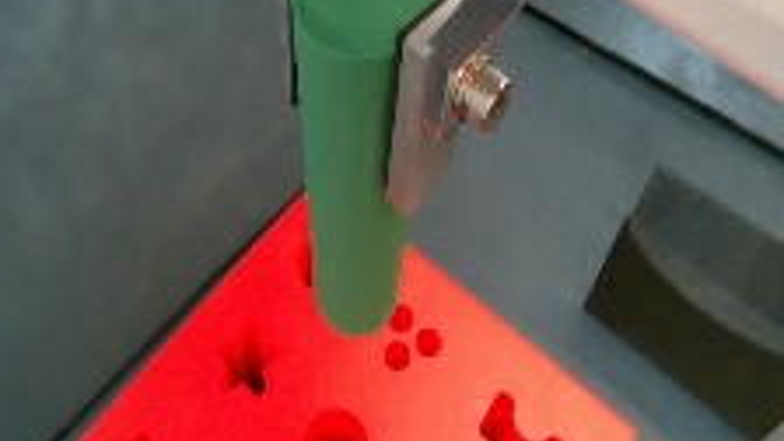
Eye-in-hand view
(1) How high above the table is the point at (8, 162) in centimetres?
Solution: 9.5 cm
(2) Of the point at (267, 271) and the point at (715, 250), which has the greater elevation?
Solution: The point at (267, 271)
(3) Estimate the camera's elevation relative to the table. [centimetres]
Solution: 32.9 cm
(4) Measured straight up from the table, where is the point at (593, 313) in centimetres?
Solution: 0.0 cm
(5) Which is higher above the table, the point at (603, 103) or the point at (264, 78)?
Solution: The point at (264, 78)
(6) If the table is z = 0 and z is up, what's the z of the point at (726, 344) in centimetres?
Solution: 4.5 cm
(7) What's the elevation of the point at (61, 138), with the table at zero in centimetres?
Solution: 9.1 cm
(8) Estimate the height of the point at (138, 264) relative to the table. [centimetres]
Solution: 3.3 cm
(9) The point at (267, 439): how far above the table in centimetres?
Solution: 4.9 cm
